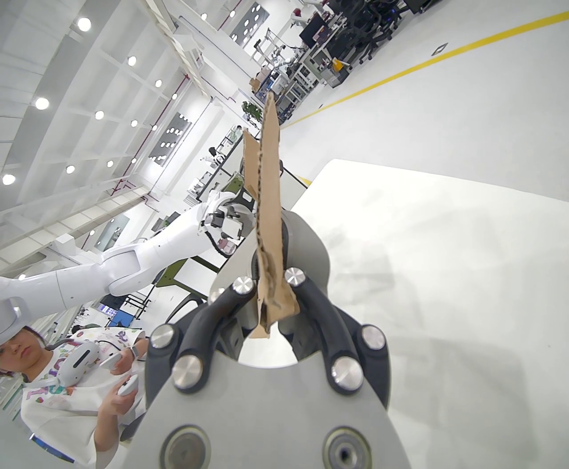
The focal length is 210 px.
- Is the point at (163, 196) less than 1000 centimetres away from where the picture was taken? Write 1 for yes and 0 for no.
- 1
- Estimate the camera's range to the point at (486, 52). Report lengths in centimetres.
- approximately 102.9 centimetres
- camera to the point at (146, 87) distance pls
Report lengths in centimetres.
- approximately 485.9 centimetres
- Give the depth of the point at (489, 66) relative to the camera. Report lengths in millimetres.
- approximately 974 millimetres
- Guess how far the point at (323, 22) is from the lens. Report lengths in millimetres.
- approximately 2435 millimetres
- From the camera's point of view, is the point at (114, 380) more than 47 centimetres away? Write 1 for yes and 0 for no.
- 1
